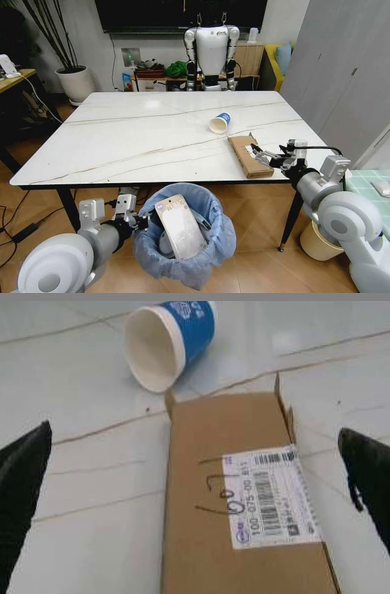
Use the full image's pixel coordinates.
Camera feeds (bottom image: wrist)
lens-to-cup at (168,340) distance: 0.394 meters
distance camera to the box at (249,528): 0.220 meters
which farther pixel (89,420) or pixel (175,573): pixel (89,420)
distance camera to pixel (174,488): 0.248 meters
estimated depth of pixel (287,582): 0.193 meters
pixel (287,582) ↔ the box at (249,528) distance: 0.036 meters
